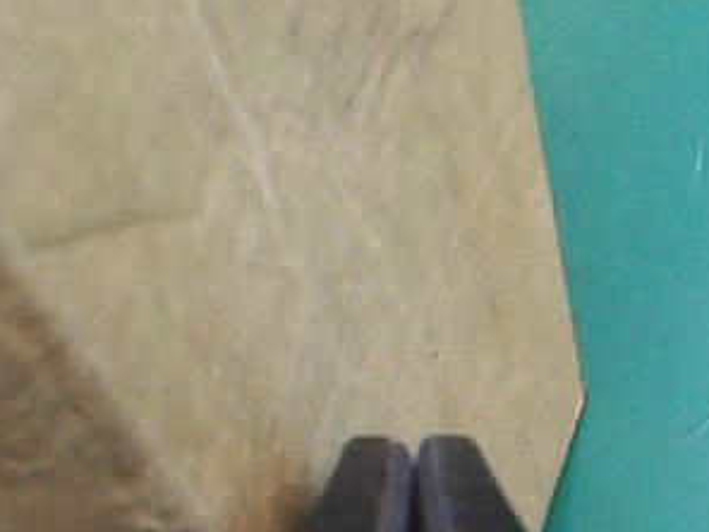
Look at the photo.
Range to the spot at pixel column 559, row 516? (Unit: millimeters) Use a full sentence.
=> The estimated depth of the spot at pixel column 559, row 516 from the camera is 240 millimeters.
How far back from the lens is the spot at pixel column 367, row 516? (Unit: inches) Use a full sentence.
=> Looking through the camera, the spot at pixel column 367, row 516 is about 3.9 inches away.
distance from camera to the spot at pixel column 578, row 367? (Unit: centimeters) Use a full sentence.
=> The depth of the spot at pixel column 578, row 367 is 24.5 centimeters.
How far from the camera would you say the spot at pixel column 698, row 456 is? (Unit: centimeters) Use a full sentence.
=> The spot at pixel column 698, row 456 is at a depth of 23.4 centimeters.
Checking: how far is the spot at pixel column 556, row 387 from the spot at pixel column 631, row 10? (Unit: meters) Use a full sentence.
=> Measured in 3D, the distance from the spot at pixel column 556, row 387 to the spot at pixel column 631, row 10 is 0.111 meters.
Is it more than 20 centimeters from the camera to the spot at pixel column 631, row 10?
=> Yes.
